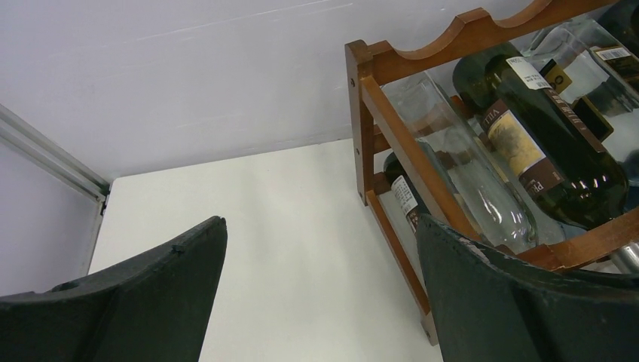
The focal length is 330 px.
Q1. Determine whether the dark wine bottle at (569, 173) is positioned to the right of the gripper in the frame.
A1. Yes

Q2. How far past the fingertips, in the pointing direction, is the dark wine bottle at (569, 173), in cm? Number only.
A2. 10.8

